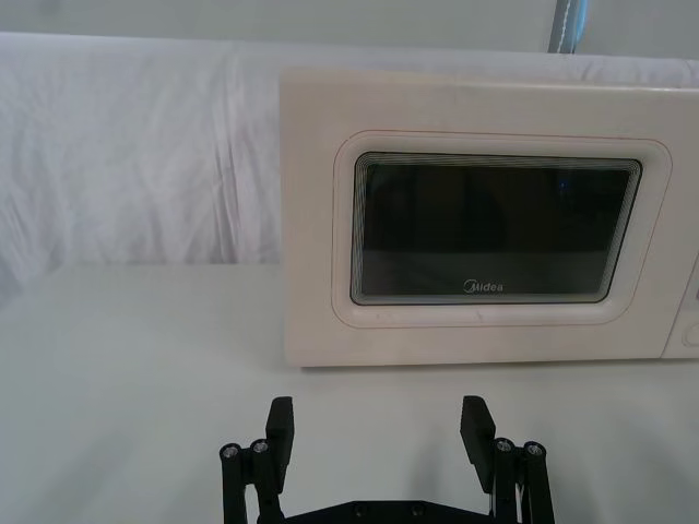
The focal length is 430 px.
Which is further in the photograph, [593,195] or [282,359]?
[282,359]

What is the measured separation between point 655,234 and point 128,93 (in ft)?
2.136

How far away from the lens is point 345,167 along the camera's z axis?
1.013ft

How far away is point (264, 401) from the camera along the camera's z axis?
366mm

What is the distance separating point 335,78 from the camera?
28.7 centimetres

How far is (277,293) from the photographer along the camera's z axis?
55.3 cm

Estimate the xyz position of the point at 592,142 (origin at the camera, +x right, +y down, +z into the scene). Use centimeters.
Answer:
(17.9, -9.0, 32.1)

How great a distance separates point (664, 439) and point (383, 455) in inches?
8.65

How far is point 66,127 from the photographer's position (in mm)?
607

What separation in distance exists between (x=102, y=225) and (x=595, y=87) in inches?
26.21

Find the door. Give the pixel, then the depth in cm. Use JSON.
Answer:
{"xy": [492, 223], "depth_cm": 34.5}

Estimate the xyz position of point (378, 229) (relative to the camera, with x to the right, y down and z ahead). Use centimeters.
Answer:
(2.0, -2.6, 33.5)

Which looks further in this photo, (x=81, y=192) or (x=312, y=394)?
(x=81, y=192)

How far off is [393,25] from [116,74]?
1.691 feet

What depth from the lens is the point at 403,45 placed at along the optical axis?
848 millimetres

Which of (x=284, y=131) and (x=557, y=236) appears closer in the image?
(x=284, y=131)

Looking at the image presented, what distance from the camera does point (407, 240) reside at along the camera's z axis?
0.343 m

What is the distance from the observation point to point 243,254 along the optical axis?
70.1 cm
